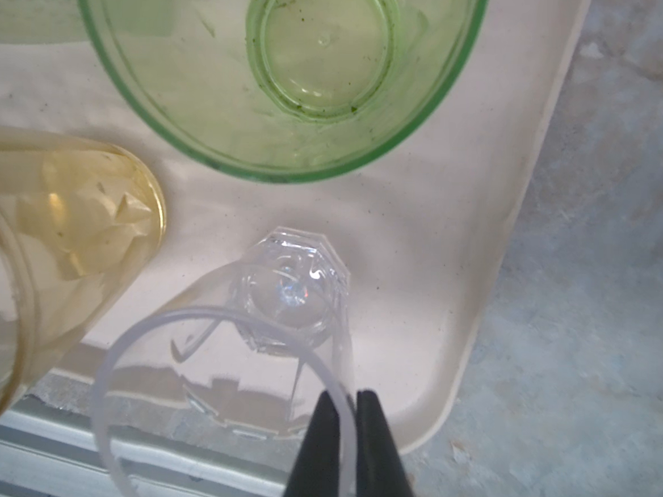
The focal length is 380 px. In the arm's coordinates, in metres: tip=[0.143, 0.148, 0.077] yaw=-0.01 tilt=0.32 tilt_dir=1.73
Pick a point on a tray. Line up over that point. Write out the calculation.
Tray: pixel (450, 238)
Going straight down, the gripper lands at: (353, 297)
Offset right in the picture ≈ 0.039 m
Offset up in the picture ≈ 0.024 m
Picture right, in the arm's axes = (cos(yaw), sin(yaw)) = (cos(-0.01), sin(-0.01)) = (1.000, -0.010)
Picture up, in the arm's axes = (-sin(yaw), cos(yaw)) = (0.010, 1.000)
Move = offset right × picture right + offset up × picture up = 0.039 × (1.000, -0.010) + 0.024 × (0.010, 1.000) = (0.039, 0.024) m
Target = tip + move = (0.143, 0.148) + (0.039, 0.024) = (0.182, 0.172) m
Distance to move = √(0.039² + 0.024²) = 0.046 m
Lined up before the move (within 0.02 m)? 0.046 ≥ 0.02, so no
